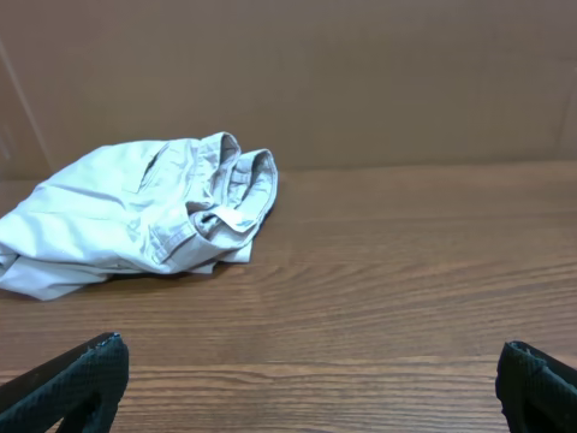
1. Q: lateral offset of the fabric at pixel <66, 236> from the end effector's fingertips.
That's 23.5 cm to the left.
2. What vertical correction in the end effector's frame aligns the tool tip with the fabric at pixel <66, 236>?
Move the gripper 10.5 cm down.
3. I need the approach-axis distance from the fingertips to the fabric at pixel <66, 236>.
Roughly 25.0 cm.
